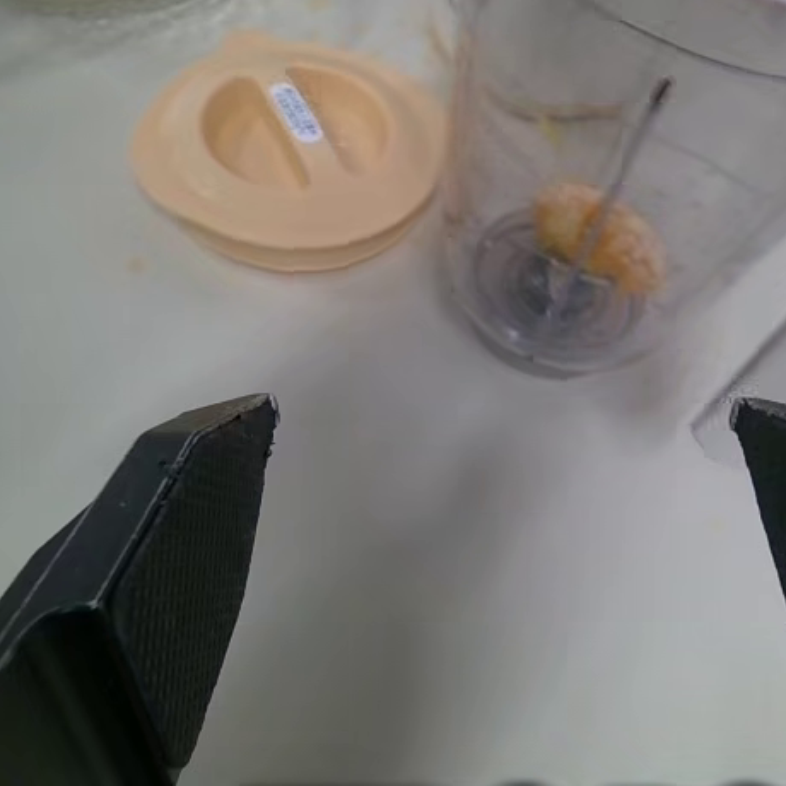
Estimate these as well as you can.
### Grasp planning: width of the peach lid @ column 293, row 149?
13.1 cm.

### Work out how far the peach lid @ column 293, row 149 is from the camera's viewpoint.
29.5 cm.

